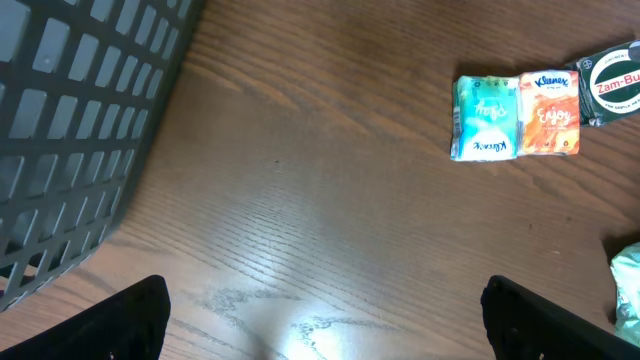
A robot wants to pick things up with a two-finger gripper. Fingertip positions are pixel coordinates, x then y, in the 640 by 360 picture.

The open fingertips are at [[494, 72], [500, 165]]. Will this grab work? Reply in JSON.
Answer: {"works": true}

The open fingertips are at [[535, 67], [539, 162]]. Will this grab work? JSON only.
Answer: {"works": true}

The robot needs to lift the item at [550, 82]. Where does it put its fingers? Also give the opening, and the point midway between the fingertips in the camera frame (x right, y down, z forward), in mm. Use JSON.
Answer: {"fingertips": [[505, 165], [506, 69]], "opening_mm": 90, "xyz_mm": [173, -60, 306]}

